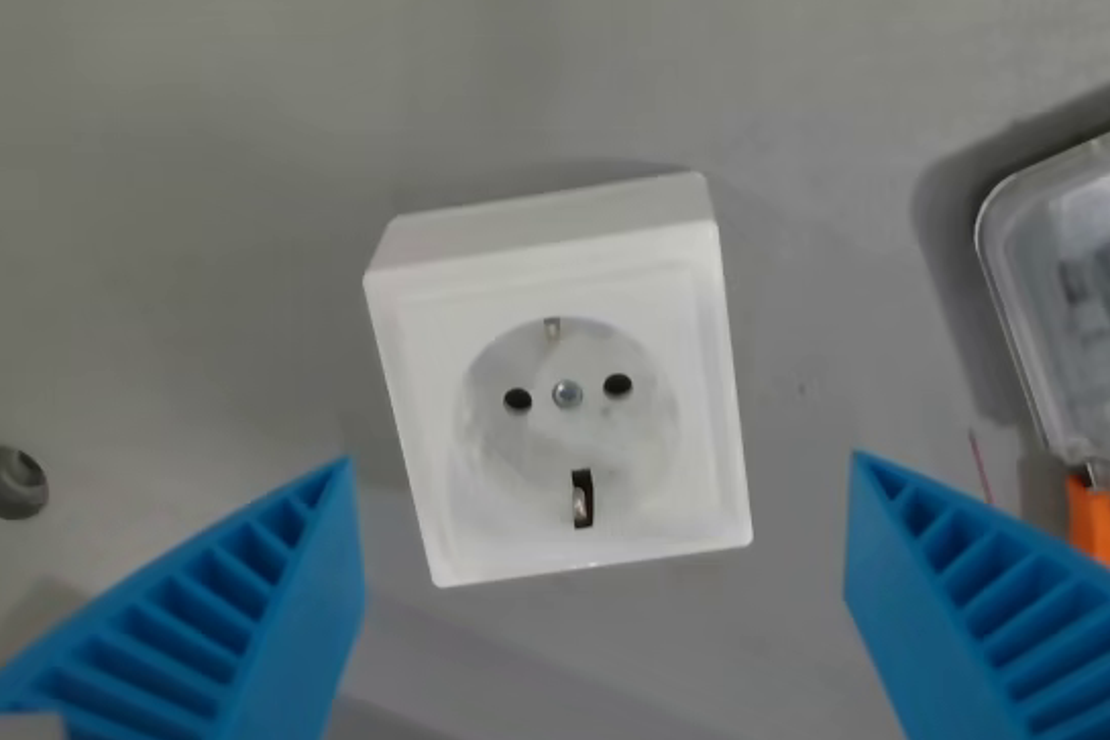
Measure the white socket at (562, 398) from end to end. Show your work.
Physical size ≈ 7.3 cm
Edges: (532, 198), (588, 567)
Size in the image = √((588 − 532)² + (567 − 198)²) = 373 px
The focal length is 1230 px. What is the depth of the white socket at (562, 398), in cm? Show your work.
Distance from the camera = focal length × physical size ÷ size in the image = 1230 × 7.3 ÷ 373 = 24.1 cm
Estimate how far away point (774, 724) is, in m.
0.30
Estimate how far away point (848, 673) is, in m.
0.29
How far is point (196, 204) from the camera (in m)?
0.25
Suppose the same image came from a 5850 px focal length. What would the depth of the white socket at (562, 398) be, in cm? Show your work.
Distance from the camera = focal length × physical size ÷ size in the image = 5850 × 7.3 ÷ 373 = 114.5 cm
